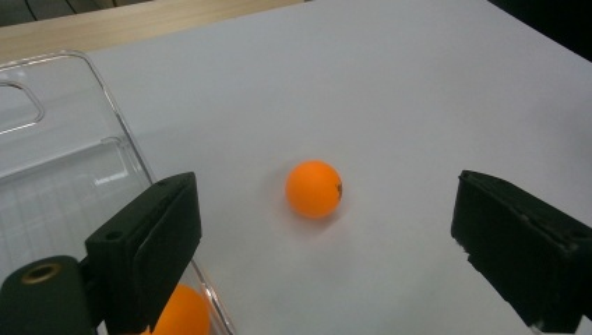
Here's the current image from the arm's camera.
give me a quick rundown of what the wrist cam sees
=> An orange ball sits on a plain light grey surface between two dark gripper fingers. A clear plastic container is on the left, with another round orange object partly visible near the bottom edge. There's a strip of wood along the top left.
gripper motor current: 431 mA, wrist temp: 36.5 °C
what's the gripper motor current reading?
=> 431 mA
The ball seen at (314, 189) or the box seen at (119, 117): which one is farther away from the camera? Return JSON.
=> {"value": "box"}
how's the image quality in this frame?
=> A bit soft and grainy, dim lighting
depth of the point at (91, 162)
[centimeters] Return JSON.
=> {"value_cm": 22.0}
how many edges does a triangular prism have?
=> 9 edges
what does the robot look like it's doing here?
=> It looks to be picking up an orange ball, possibly to put it in the clear container.
